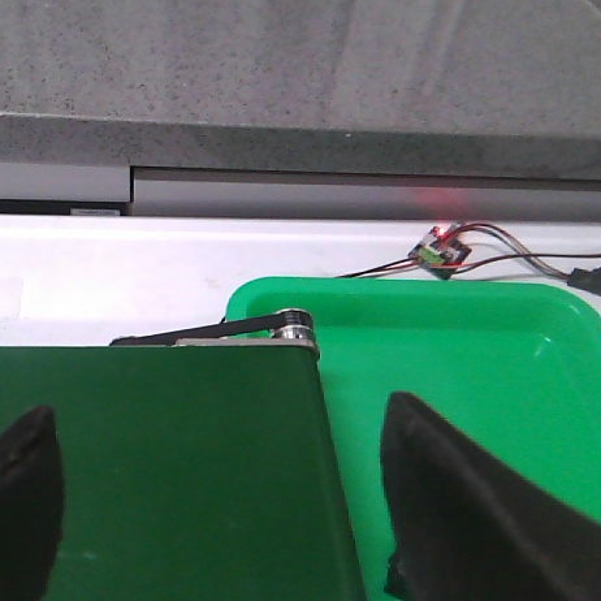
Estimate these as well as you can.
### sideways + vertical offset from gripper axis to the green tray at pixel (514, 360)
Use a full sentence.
In the end effector's frame, pointing the fingers straight at the green tray at pixel (514, 360) calls for a shift of 20.1 cm to the right and 14.1 cm down.

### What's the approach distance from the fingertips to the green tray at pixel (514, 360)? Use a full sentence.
The fingertips would draw even with the green tray at pixel (514, 360) after a forward move of 29.9 cm.

